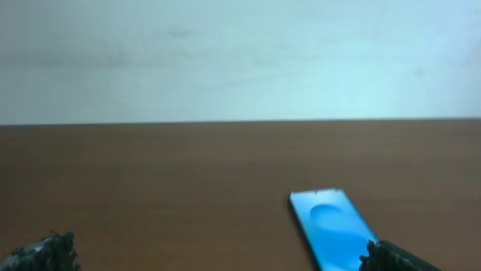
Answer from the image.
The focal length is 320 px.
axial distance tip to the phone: 20.1 cm
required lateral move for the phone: Right
